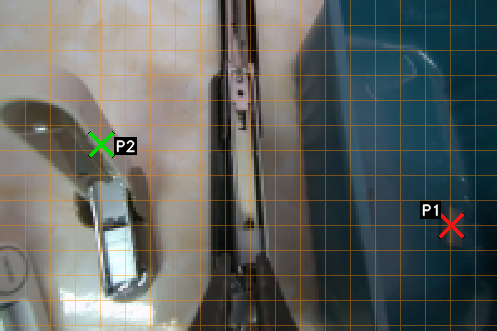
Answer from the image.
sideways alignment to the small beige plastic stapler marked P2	left by 5.3cm
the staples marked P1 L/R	right
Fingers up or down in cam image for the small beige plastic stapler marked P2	up
